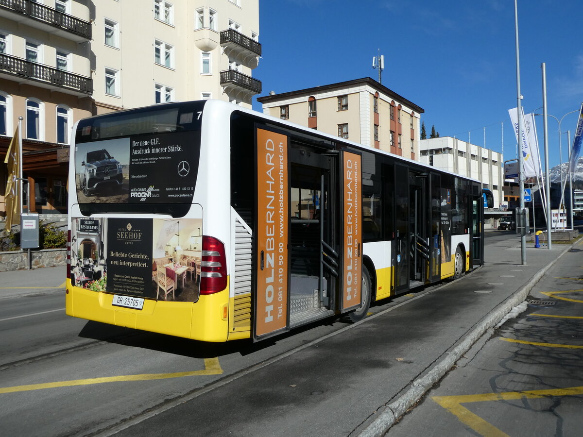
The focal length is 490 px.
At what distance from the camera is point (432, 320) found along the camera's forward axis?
8.56m

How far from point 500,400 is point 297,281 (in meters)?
4.02

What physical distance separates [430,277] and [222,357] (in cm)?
701

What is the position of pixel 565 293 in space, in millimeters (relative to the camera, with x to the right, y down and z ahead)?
(6846, 1862, 12352)

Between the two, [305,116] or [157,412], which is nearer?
[157,412]

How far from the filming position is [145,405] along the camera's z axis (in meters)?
4.69

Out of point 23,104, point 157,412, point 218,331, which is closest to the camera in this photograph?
point 157,412

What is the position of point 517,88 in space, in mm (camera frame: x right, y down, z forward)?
(9385, -5405, 20578)

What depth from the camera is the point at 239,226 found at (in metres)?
5.75

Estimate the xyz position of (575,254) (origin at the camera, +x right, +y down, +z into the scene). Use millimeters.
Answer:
(14238, 1812, 24766)

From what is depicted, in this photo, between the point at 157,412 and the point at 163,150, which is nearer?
the point at 157,412

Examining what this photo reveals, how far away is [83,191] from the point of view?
664cm

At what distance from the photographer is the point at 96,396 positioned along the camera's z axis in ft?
16.2

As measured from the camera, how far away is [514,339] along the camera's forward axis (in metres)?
7.49

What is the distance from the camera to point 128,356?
647cm

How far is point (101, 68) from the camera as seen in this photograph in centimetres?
3048

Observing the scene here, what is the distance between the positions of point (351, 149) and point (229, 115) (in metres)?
3.13

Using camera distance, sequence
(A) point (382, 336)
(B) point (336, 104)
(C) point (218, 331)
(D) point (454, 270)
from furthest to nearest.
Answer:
(B) point (336, 104), (D) point (454, 270), (A) point (382, 336), (C) point (218, 331)

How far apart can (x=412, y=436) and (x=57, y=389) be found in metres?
3.61

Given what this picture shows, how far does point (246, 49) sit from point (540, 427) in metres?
38.1

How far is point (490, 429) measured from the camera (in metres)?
4.23

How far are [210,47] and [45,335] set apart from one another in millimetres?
32155

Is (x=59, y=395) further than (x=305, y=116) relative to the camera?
No
